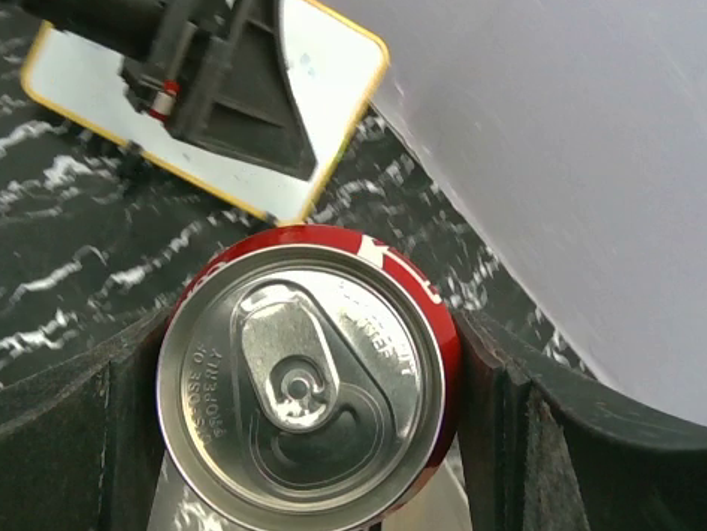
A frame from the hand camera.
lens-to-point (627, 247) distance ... 0.59 meters.
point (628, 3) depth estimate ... 0.48 meters.
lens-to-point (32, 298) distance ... 0.51 meters.
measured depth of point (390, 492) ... 0.11 meters.
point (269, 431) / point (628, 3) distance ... 0.51 meters.
